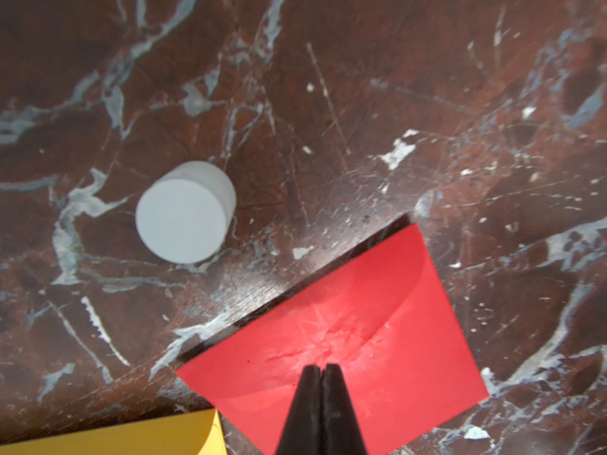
The range from the camera to the point at x=407, y=314 is 0.12 meters.
The point at x=2, y=43 appears at a camera distance of 0.08 meters.
The 3D distance between the point at x=429, y=116 and the point at x=171, y=183 comes to 0.09 meters.
Judging by eye, the point at x=20, y=300 is 0.11 meters from the camera.
The camera sees the point at x=147, y=357 at a depth of 0.12 meters.
The camera depth at the point at x=429, y=116 is 0.10 meters.
A string stretched from the point at x=20, y=300 to the point at x=507, y=49 would measure 0.19 meters.
The camera depth at the point at x=507, y=49 is 0.09 meters.
